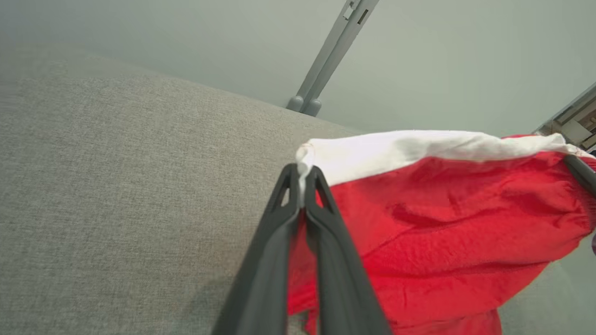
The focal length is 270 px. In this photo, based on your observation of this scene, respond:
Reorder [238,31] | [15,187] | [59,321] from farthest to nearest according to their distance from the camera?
[238,31] > [15,187] > [59,321]

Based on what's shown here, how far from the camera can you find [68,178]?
17.8 centimetres

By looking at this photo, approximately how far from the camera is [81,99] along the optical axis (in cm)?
22.7

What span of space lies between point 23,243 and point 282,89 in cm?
60.1

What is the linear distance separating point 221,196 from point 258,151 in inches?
3.05

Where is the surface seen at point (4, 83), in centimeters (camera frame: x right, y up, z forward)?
(-24.4, 7.0, 20.2)

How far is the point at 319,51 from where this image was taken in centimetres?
61.5

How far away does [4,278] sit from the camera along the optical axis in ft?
0.426

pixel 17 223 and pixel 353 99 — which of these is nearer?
pixel 17 223

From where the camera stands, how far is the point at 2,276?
130mm

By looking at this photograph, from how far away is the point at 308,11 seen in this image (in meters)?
0.529

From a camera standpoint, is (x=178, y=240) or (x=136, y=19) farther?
(x=136, y=19)

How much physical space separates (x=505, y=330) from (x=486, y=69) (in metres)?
0.732

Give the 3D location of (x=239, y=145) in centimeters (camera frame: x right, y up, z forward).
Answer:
(-6.1, 2.3, 28.0)

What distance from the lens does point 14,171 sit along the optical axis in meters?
0.165

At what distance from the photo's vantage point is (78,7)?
40.6cm

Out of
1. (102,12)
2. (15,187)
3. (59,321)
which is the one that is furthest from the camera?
(102,12)

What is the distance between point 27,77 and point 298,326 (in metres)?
0.307

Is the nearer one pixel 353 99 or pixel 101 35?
pixel 101 35

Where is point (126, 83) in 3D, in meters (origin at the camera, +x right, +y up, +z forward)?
(-0.179, 0.088, 0.268)

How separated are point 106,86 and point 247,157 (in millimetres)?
155

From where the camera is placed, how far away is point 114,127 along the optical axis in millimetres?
223

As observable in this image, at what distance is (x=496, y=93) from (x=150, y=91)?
967 millimetres
